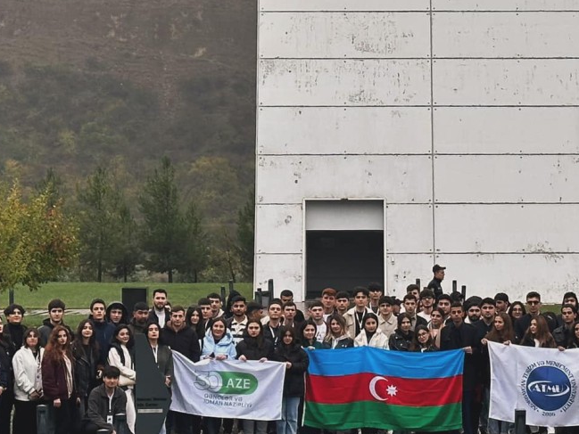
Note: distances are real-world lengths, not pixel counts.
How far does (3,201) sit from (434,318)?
121 feet

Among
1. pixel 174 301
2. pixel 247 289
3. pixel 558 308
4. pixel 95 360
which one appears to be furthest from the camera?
pixel 247 289

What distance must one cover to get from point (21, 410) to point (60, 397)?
793 mm

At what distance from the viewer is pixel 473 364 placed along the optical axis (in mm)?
18932

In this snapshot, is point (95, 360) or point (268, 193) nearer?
point (95, 360)

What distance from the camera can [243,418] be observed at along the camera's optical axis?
18.7m

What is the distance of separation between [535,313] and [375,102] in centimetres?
2471

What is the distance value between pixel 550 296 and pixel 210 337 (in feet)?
83.0

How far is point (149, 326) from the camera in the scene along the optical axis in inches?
738

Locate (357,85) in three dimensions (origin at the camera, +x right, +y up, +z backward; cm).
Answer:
(212, 411, -4400)

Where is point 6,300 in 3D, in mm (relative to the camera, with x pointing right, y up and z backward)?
(-12245, -3636, -62323)

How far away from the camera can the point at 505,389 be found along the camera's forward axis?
18827 millimetres

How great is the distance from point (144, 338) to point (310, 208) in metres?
25.8

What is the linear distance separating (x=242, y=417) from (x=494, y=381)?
3408mm

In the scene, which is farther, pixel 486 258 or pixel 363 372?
pixel 486 258

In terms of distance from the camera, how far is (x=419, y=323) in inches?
790

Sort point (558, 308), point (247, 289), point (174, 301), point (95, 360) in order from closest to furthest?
point (95, 360) → point (558, 308) → point (174, 301) → point (247, 289)

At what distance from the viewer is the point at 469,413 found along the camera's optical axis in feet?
62.1

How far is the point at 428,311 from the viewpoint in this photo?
20.5m

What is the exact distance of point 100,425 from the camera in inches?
679

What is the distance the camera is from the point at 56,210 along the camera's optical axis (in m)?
56.2

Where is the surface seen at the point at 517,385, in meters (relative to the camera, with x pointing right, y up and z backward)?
(3.07, -2.27, -18.77)
